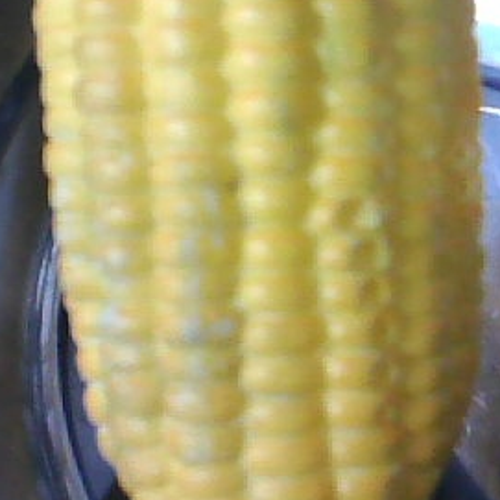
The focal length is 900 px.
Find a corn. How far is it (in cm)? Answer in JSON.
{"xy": [259, 198], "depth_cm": 7.4}
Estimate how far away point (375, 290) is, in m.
0.076
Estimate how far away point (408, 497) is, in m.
0.081
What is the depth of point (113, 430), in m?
0.085
